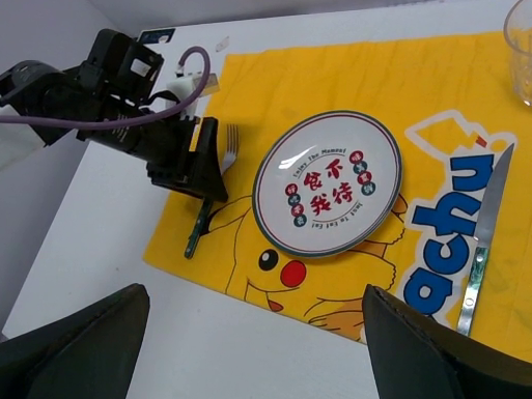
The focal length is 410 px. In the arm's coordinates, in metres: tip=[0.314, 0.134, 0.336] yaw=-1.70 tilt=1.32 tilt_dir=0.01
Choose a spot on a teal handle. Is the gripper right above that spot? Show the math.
Teal handle: pixel (480, 260)
Where the gripper would land: (418, 372)
Error right in the image ≈ 0.075 m
Error up in the image ≈ 0.105 m
Image right, in the arm's axes = (cos(yaw), sin(yaw)) = (cos(-1.70), sin(-1.70)) = (-0.129, -0.992)
Image up, in the arm's axes = (-sin(yaw), cos(yaw)) = (0.992, -0.129)
Move = error right × image right + error up × image up = 0.075 × (-0.129, -0.992) + 0.105 × (0.992, -0.129) = (0.094, -0.088) m
Goal = tip + move = (0.314, 0.134) + (0.094, -0.088) = (0.408, 0.046) m
Distance to move = √(0.094² + (-0.088)²) = 0.129 m
Lined up (within 0.02 m)? 0.129 ≥ 0.02, so no
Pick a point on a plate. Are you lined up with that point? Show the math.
Plate: pixel (328, 179)
Where the gripper would land: (418, 372)
Error right in the image ≈ -0.080 m
Error up in the image ≈ 0.243 m
Image right, in the arm's axes = (cos(yaw), sin(yaw)) = (cos(-1.70), sin(-1.70)) = (-0.129, -0.992)
Image up, in the arm's axes = (-sin(yaw), cos(yaw)) = (0.992, -0.129)
Move = error right × image right + error up × image up = -0.080 × (-0.129, -0.992) + 0.243 × (0.992, -0.129) = (0.251, 0.048) m
Goal = tip + move = (0.314, 0.134) + (0.251, 0.048) = (0.565, 0.182) m
Distance to move = √(0.251² + 0.048²) = 0.256 m
Lined up (within 0.02 m)? 0.256 ≥ 0.02, so no
